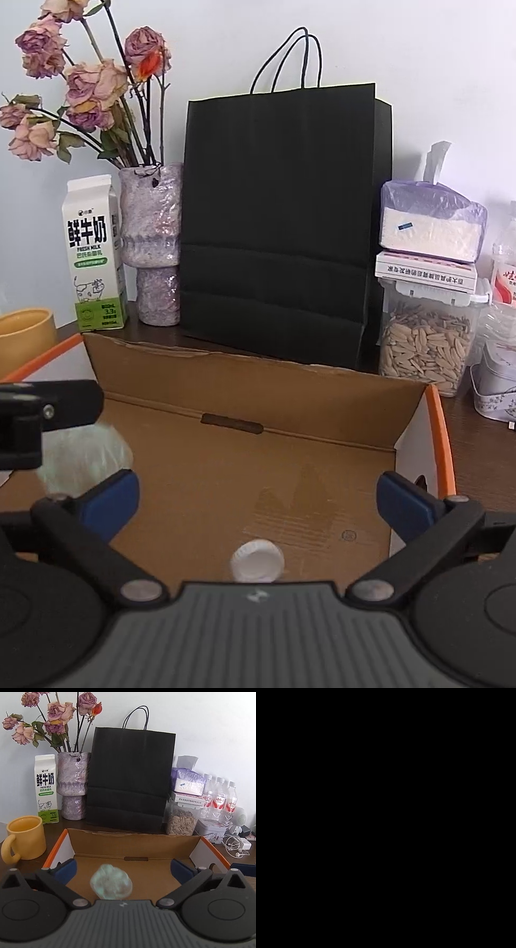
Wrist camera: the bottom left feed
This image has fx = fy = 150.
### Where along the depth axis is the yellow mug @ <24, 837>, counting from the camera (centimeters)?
Around 25.3 cm.

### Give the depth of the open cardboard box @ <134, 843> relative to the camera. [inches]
I'd say 12.7 in.

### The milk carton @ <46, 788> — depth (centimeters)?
Close to 40.8 cm.

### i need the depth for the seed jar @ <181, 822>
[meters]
About 0.453 m from the camera.

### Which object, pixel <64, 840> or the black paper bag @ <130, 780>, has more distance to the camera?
The black paper bag @ <130, 780> is the more distant one.

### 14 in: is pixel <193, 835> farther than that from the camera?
yes

